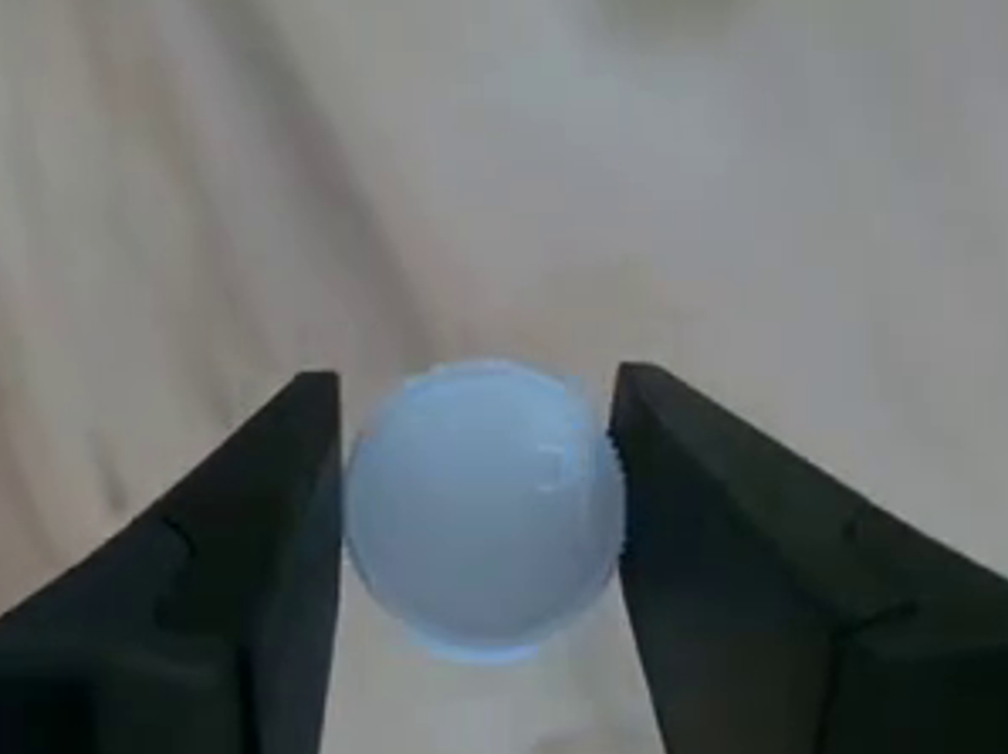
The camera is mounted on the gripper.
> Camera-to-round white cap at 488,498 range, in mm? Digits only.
98
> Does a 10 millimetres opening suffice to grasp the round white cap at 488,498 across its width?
No
